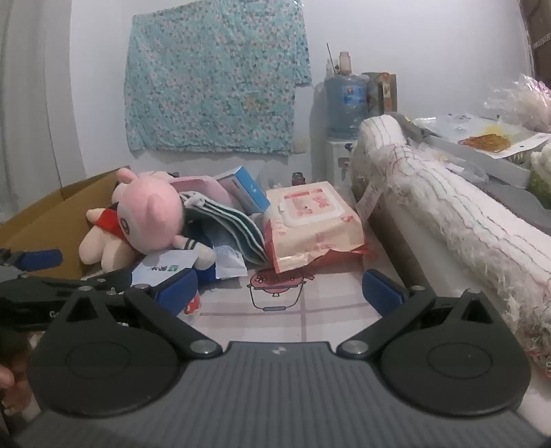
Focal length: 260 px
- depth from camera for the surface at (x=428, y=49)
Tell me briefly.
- About 4.5ft from the camera.
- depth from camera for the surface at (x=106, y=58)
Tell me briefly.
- About 4.2ft from the camera.
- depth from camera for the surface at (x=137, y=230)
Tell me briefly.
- About 0.9ft from the camera.
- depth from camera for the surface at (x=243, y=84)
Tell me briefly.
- About 5.2ft from the camera.
